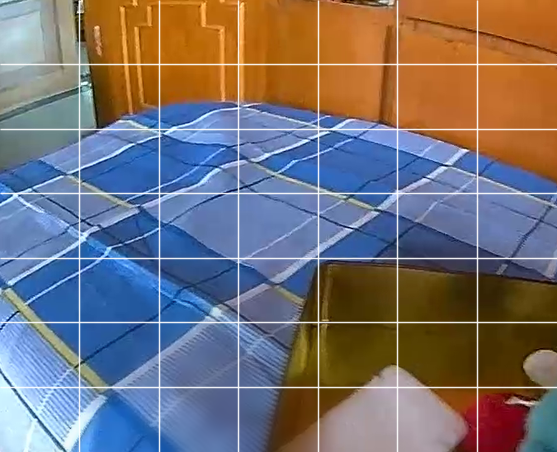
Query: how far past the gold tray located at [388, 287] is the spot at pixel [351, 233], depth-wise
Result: approximately 127 millimeters
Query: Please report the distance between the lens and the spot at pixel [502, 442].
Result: approximately 228 millimeters
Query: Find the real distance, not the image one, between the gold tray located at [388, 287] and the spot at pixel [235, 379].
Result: approximately 114 millimeters
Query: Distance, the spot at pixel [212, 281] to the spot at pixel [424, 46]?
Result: approximately 452 millimeters
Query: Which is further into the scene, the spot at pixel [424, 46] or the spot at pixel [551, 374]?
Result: the spot at pixel [424, 46]
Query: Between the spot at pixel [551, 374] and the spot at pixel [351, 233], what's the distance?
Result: approximately 220 millimeters
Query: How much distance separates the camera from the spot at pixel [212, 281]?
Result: approximately 384 millimeters
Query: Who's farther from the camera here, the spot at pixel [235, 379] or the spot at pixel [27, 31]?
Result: the spot at pixel [27, 31]
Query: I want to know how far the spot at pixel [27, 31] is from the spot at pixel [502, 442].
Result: approximately 3601 millimeters
